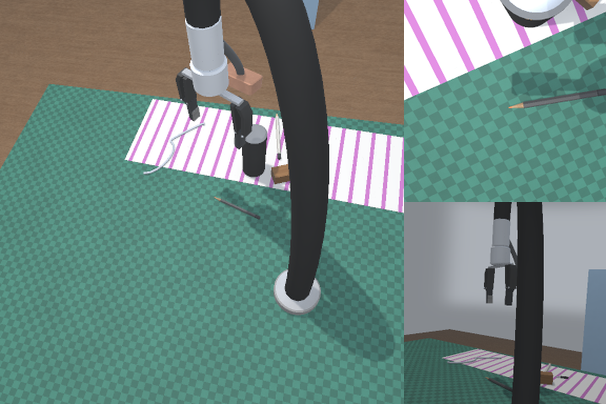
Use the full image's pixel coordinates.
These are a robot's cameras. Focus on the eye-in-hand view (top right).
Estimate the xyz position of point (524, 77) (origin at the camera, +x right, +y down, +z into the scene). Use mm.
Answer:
(23, -28, 293)

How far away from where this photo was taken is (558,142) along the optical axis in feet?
1.016

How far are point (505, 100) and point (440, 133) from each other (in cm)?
8.8

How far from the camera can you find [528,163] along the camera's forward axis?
0.319m

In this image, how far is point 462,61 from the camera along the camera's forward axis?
292 mm

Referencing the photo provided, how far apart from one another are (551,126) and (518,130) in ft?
0.134

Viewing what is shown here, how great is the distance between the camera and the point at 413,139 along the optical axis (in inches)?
12.62

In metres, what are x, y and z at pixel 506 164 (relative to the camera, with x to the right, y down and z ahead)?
(0.003, 0.077, 0.321)

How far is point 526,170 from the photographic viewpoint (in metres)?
0.321

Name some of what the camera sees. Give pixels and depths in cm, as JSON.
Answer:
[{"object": "pencil", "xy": [562, 98], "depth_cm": 28.8}]

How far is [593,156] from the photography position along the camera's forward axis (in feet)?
1.021

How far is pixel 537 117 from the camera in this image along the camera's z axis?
0.996 ft

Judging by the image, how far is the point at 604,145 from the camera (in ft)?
1.006
